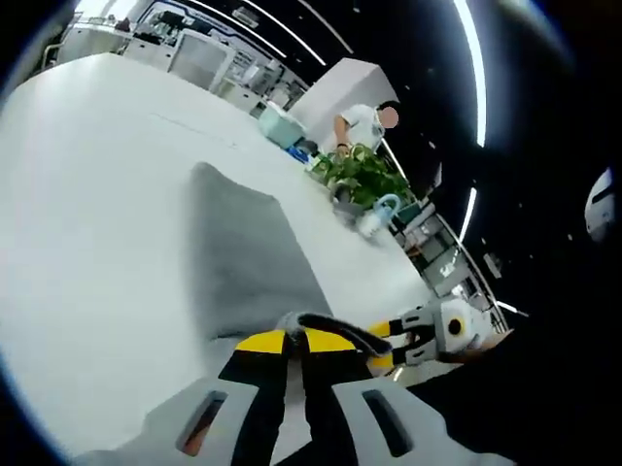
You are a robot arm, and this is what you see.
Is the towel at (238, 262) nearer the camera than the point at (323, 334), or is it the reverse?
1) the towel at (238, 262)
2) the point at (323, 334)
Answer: 2
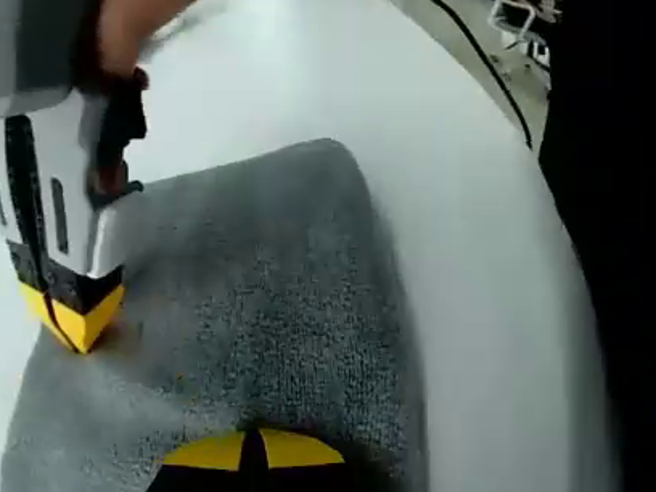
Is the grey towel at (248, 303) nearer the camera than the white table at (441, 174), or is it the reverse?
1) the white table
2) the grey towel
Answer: 2
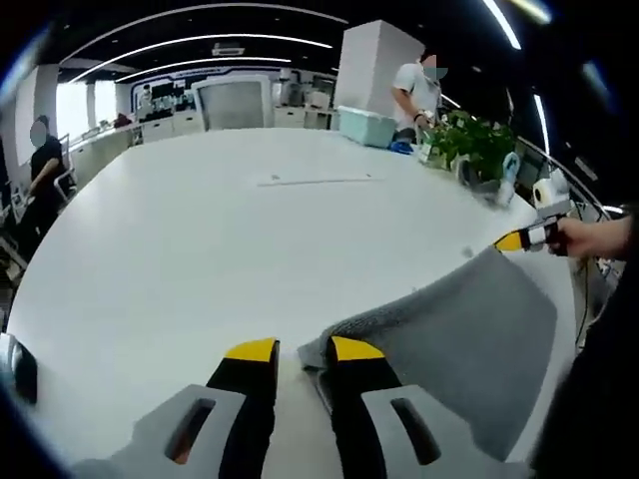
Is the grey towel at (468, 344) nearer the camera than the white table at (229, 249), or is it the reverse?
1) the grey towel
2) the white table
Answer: 1
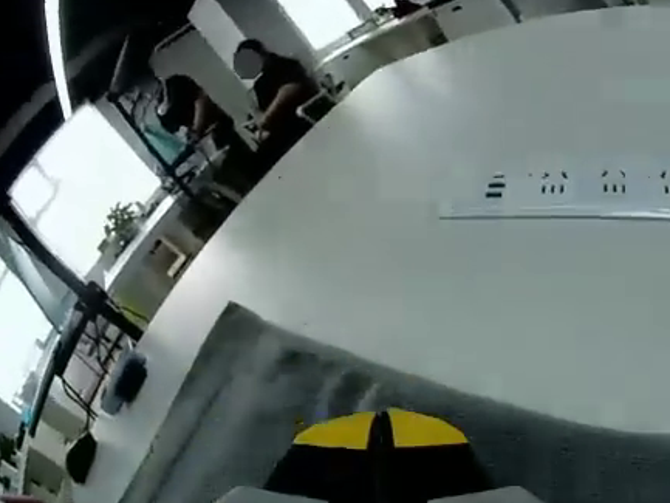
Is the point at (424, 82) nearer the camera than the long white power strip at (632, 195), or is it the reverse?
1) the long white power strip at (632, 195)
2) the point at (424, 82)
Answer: 1
